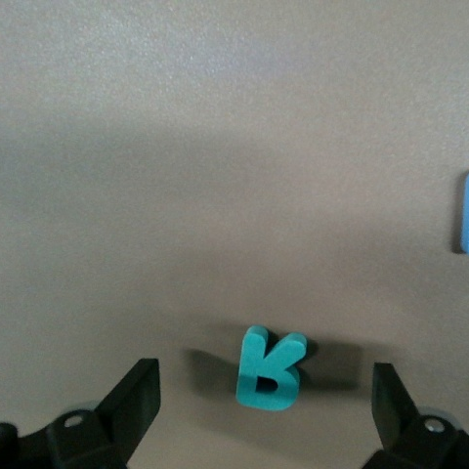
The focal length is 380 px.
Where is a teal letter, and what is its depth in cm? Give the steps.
Location: (269, 368)
Opposite edges: (239, 363), (299, 374)
Apparent size = √((299 − 239)² + (374 − 363)²) = 61 px
Actual size ≈ 2.4 cm
Depth = focal length × actual size ÷ apparent size = 380 × 2.4 ÷ 61 = 15.0 cm
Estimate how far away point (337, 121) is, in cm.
13.4
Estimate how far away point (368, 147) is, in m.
0.135
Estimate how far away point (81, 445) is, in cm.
10.0
